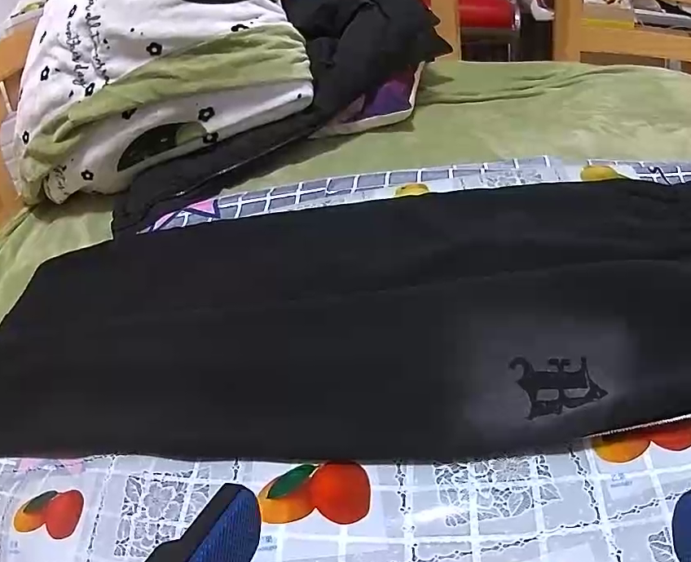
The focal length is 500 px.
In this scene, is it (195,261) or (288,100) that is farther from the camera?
(288,100)

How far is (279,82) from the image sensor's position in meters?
0.725

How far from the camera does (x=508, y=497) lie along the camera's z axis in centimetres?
29.3

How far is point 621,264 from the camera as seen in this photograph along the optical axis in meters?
0.394

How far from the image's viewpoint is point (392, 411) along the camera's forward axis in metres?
0.354

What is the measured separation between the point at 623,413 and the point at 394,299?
0.687 ft

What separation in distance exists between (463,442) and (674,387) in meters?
0.164

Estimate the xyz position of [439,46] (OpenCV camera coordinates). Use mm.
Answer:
(158, -463, 897)

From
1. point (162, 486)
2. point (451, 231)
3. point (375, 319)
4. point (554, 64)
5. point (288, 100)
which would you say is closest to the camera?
point (162, 486)

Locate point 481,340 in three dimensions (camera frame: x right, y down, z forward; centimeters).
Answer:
(10.5, 4.6, 37.6)

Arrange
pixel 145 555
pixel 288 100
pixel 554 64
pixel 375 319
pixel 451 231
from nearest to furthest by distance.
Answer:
pixel 145 555
pixel 375 319
pixel 451 231
pixel 288 100
pixel 554 64

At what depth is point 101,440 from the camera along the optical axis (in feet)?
1.302

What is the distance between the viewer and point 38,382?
0.463m

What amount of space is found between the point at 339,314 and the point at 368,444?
125 millimetres

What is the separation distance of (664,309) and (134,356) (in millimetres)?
484

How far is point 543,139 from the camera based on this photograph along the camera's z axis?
2.318 feet

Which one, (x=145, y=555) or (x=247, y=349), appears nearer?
(x=145, y=555)

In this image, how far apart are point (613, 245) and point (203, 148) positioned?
601 mm

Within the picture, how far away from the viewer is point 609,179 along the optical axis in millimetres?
538

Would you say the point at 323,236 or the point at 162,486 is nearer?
the point at 162,486

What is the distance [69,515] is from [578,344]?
0.443 m

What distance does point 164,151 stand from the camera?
74.4 centimetres

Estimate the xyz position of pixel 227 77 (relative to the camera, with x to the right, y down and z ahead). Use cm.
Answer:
(-18.6, -29.9, 69.2)
